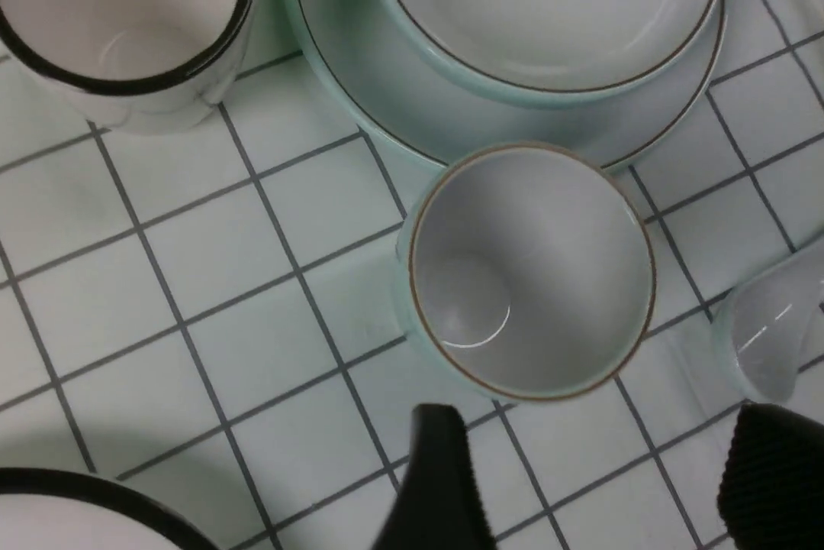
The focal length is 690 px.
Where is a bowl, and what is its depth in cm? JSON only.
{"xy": [523, 289], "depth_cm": 26.0}
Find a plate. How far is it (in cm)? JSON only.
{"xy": [418, 111], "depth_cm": 26.5}
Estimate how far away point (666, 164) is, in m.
0.29
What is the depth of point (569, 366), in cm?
20.6
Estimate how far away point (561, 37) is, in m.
0.28
